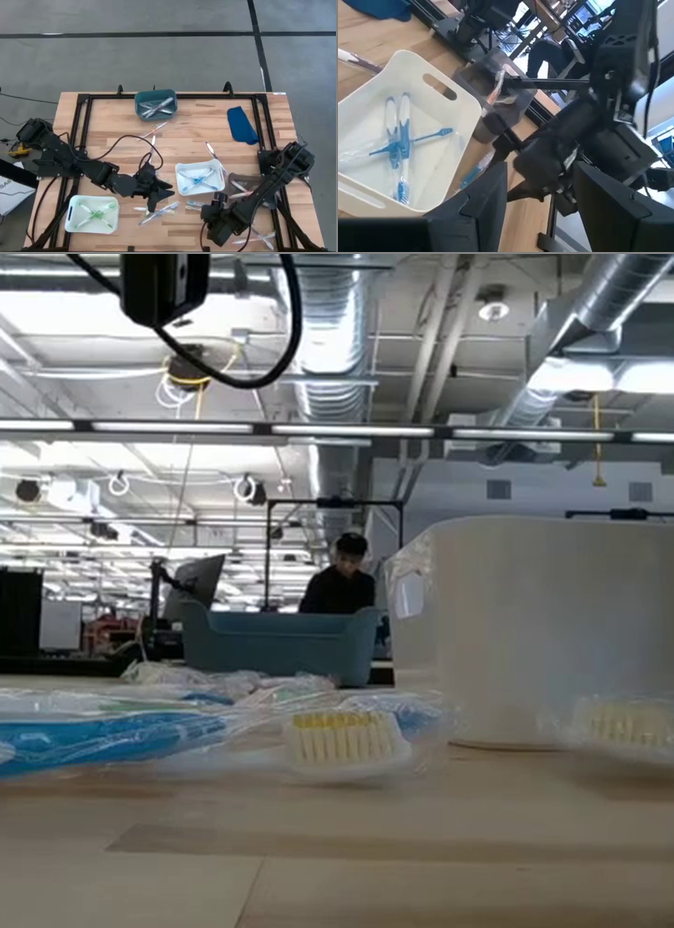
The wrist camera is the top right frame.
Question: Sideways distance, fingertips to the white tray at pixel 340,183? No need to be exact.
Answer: Left: 16 cm.

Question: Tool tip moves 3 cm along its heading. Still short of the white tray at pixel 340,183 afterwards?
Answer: Yes.

